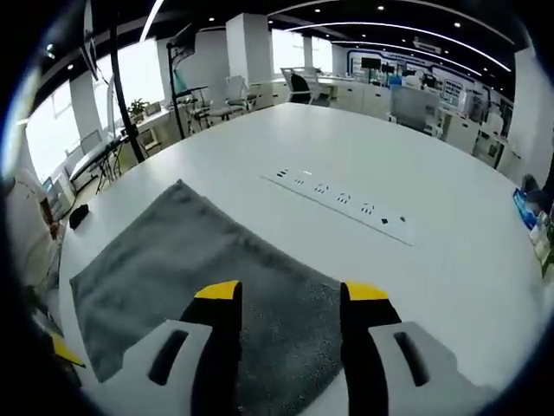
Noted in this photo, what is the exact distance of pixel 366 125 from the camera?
1.872 ft

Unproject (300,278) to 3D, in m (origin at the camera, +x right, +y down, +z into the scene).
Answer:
(0.015, 0.081, 0.183)

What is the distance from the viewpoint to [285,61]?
4245 millimetres

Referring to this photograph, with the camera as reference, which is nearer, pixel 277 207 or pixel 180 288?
pixel 180 288

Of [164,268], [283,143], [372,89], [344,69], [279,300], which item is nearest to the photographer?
[279,300]

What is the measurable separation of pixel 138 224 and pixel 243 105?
9.706 ft

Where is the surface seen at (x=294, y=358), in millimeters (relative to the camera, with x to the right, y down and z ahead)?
(7, 137, 118)

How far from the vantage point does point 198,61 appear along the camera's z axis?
3.059m

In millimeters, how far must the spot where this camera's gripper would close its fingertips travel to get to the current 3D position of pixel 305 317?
58

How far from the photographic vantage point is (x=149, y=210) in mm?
260

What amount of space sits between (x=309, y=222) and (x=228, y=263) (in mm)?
119

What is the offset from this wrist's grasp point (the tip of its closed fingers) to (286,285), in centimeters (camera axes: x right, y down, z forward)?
(-1.1, 3.1, 5.0)

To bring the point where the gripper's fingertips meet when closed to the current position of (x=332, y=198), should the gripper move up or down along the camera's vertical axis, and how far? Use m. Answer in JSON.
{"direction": "up", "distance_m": 0.061}

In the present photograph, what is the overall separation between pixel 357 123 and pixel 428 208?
445 mm

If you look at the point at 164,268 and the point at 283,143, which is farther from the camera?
the point at 283,143

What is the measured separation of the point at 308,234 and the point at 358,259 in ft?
0.235

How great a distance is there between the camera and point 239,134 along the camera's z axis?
53.7 cm

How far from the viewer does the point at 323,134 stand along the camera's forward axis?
0.494 metres

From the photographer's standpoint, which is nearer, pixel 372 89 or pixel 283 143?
pixel 283 143

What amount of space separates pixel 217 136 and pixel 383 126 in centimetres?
59.5

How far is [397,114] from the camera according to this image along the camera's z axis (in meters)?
1.549

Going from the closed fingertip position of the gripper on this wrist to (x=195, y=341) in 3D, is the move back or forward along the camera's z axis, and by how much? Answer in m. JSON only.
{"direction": "back", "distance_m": 0.082}

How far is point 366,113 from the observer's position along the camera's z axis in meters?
2.021

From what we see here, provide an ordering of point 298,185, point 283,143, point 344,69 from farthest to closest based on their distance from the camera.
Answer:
point 344,69 → point 283,143 → point 298,185

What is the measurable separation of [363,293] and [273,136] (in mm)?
481

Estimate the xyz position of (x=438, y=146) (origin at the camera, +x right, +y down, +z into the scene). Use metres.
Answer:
(0.544, -0.203, 0.467)

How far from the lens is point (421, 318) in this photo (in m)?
0.127
